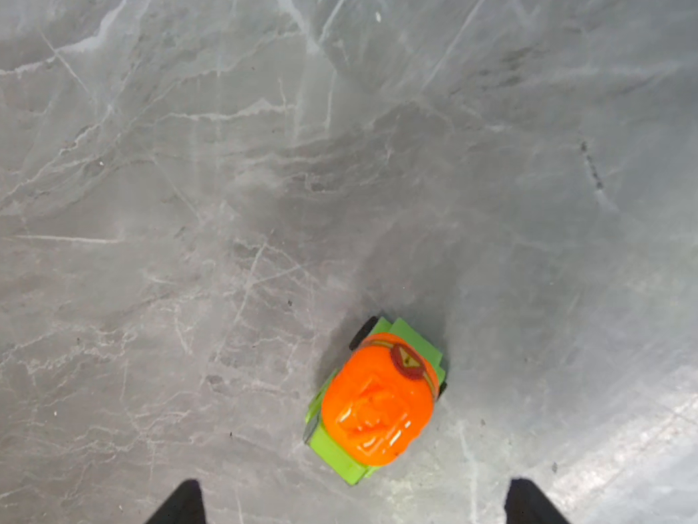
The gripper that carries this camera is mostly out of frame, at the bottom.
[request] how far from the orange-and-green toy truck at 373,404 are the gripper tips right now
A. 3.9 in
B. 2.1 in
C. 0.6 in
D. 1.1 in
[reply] D.
